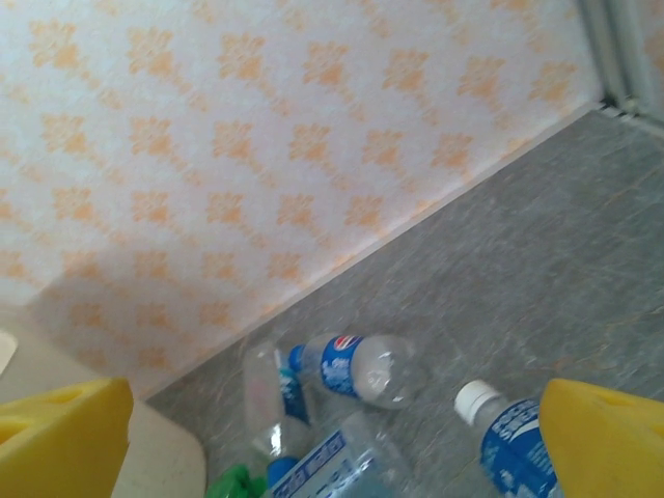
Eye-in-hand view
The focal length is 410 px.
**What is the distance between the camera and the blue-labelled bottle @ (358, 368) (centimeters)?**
36.0 cm

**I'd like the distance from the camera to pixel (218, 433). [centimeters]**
50.1 cm

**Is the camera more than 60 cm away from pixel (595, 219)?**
no

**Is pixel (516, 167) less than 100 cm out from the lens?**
yes

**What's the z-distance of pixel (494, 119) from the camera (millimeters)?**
518 mm

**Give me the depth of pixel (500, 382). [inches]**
13.1 in

